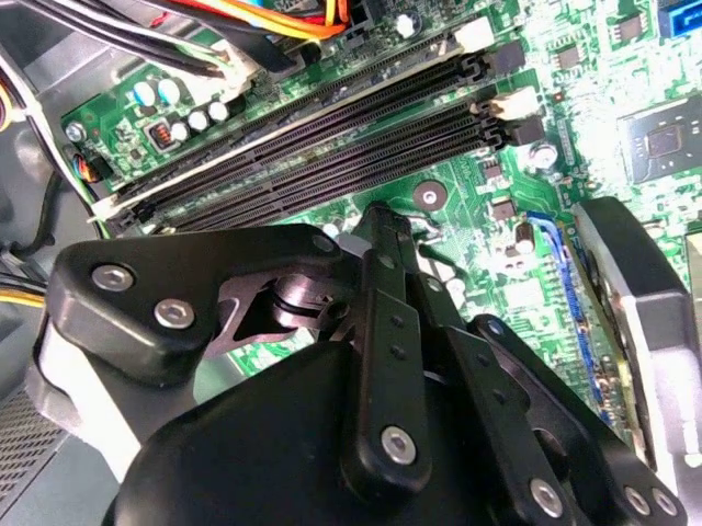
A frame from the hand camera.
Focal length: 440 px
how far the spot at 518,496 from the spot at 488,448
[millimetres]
10 millimetres
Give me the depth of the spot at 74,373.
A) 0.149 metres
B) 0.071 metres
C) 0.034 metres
B)
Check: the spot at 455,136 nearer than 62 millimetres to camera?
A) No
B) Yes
A)
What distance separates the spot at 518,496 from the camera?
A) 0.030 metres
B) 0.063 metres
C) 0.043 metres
B)
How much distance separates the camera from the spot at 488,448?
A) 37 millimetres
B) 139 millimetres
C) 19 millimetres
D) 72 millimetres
D)
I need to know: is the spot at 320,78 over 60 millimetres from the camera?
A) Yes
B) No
A)
